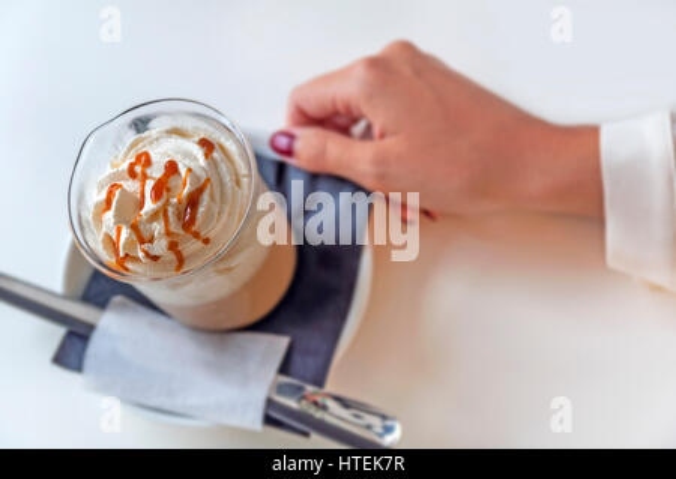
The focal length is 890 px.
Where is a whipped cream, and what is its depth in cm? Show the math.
Position in the image: (170, 197)
Edge pixels: (108, 265), (230, 134)
Span in the image = √((230 − 108)² + (265 − 134)²) = 179 px
True span ≈ 7.0 cm
Distance from the camera = focal length × true span ÷ span in the image = 890 × 7.0 ÷ 179 = 34.8 cm
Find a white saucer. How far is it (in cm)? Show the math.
Position in the image: (349, 329)
Edge pixels: (63, 293), (367, 299)
Span in the image = √((367 − 63)² + (299 − 293)²) = 304 px
True span ≈ 14.3 cm
Distance from the camera = focal length × true span ÷ span in the image = 890 × 14.3 ÷ 304 = 41.9 cm
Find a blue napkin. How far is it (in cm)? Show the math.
Position in the image: (302, 299)
Edge pixels: (53, 359), (356, 263)
Span in the image = √((356 − 53)² + (359 − 263)²) = 318 px
True span ≈ 14.9 cm
Distance from the camera = focal length × true span ÷ span in the image = 890 × 14.9 ÷ 318 = 41.7 cm
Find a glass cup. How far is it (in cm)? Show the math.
Position in the image: (215, 274)
Edge pixels: (95, 129), (263, 313)
Span in the image = √((263 − 95)² + (313 − 129)²) = 249 px
True span ≈ 10.3 cm
Distance from the camera = focal length × true span ÷ span in the image = 890 × 10.3 ÷ 249 = 36.8 cm
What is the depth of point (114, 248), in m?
0.346
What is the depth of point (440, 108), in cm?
43.3
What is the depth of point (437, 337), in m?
0.426
